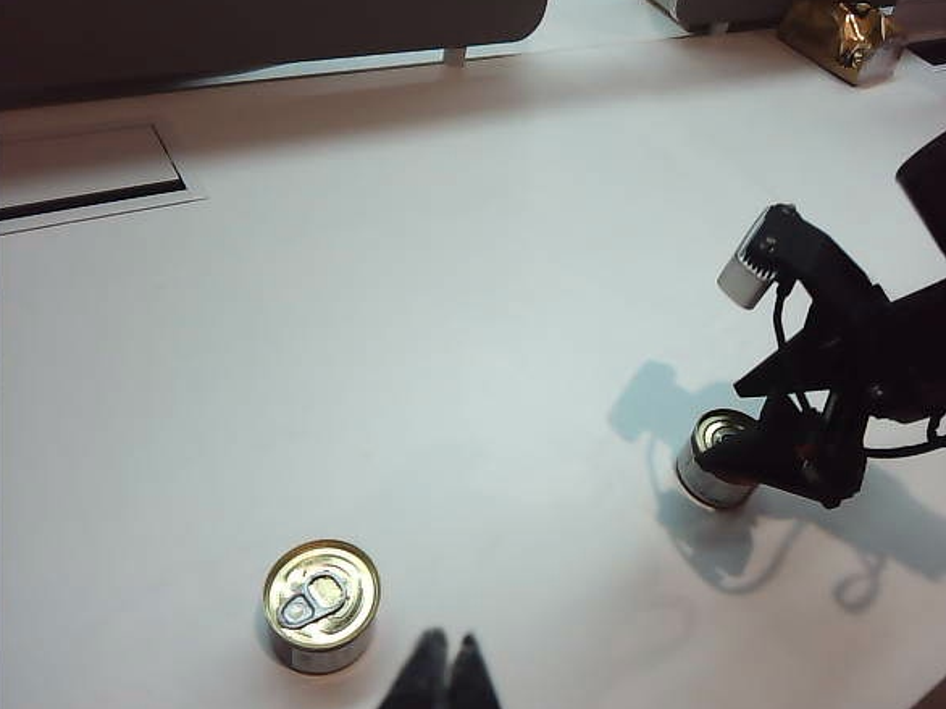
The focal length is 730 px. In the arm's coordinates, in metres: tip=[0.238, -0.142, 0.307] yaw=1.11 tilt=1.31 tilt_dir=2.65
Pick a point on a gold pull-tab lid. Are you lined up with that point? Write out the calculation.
Gold pull-tab lid: pixel (320, 591)
Where the gripper would land if lowered vertically: below the image
Offset right in the image ~ -0.048 m
Offset up in the image ~ 0.120 m
Image right, in the arm's axes = (cos(yaw), sin(yaw)) = (cos(1.11), sin(1.11)) = (0.445, 0.896)
Image up, in the arm's axes = (-sin(yaw), cos(yaw)) = (-0.896, 0.445)
Move = offset right * image right + offset up * image up = -0.048 * (0.445, 0.896) + 0.120 * (-0.896, 0.445) = (-0.129, 0.010) m
Target = tip + move = (0.238, -0.142) + (-0.129, 0.010) = (0.109, -0.132) m
Distance to move = sqrt((-0.129)**2 + 0.010**2) = 0.129 m
Lined up (within 0.02 m)? 0.129 >= 0.02, so no
